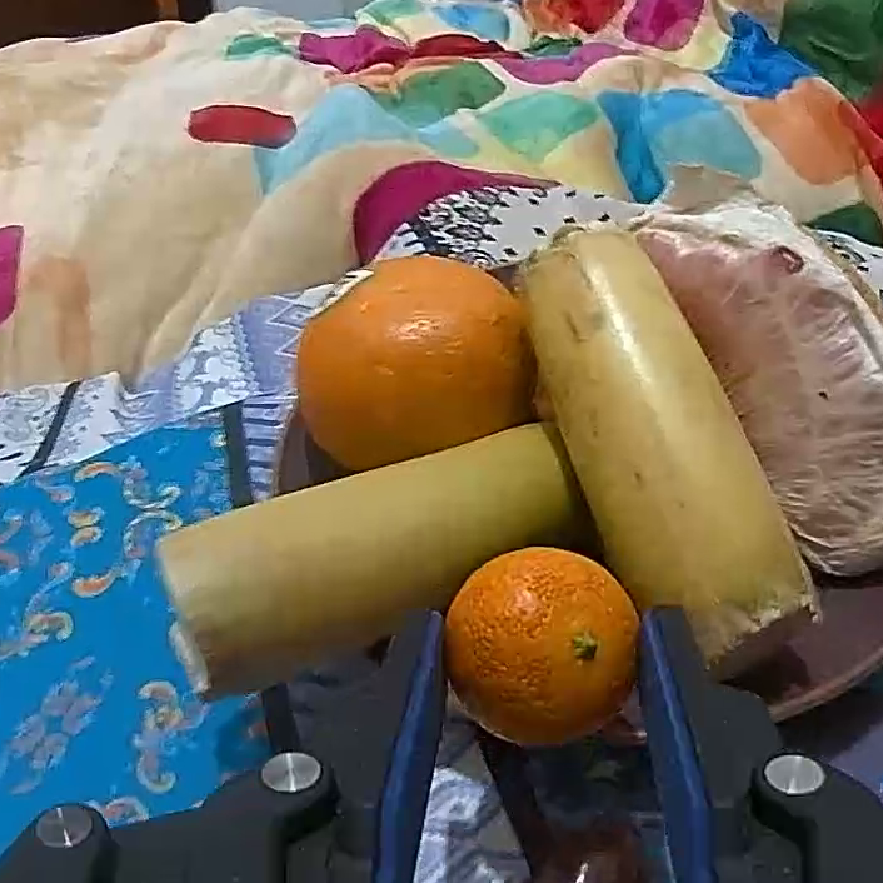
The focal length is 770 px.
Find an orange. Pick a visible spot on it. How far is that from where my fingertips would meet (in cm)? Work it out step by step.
Where the fingertips would meet: pixel (545, 635), depth ≈ 13.1 cm
Orange: pixel (540, 644), depth ≈ 11.3 cm
Ahead = object depth - fingertip depth = 11.3 - 13.1 = -1.8 cm
Right of the fingertips ≈ -0.1 cm
Down from the fingertips ≈ -0.3 cm
Total distance = √(ahead² + right² + down²) = √((-1.8)² + (-0.1)² + (-0.3)²) = 1.8 cm
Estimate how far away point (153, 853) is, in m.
0.07
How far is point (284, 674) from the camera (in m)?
0.13
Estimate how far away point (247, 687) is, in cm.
12.9
